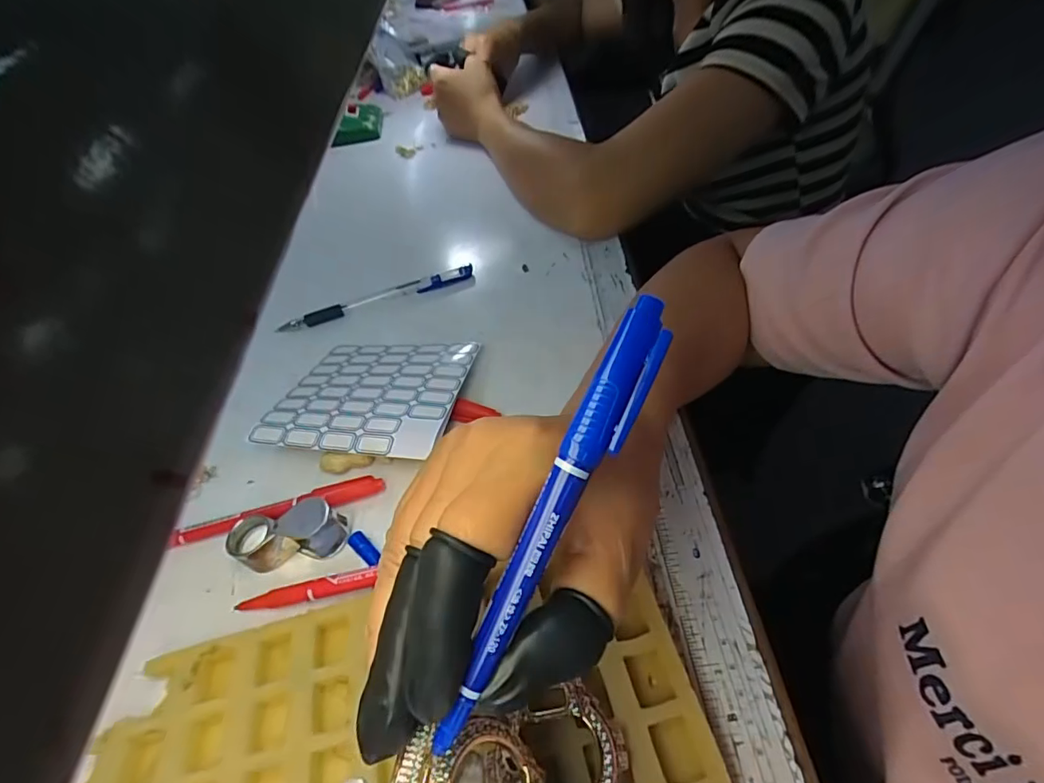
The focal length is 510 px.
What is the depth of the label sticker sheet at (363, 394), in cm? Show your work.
Opposite edges: (249, 439), (478, 345)
Real size across the line of sight ≈ 16.3 cm
Size in pixels = √((478 - 249)² + (439 - 345)²) = 248 px
Depth = focal length · real size / size in pixels = 510 · 16.3 / 248 = 33.5 cm
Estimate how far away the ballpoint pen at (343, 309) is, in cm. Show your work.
Opposite edges: (276, 330), (473, 270)
Real size across the line of sight ≈ 16.8 cm
Size in pixels = √((473 - 276)² + (330 - 270)²) = 206 px
Depth = focal length · real size / size in pixels = 510 · 16.8 / 206 = 41.6 cm
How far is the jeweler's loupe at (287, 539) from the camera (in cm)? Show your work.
Opposite edges: (231, 556), (346, 518)
Real size across the line of sight ≈ 6.5 cm
Size in pixels = √((346 - 231)² + (556 - 518)²) = 121 px
Depth = focal length · real size / size in pixels = 510 · 6.5 / 121 = 27.4 cm
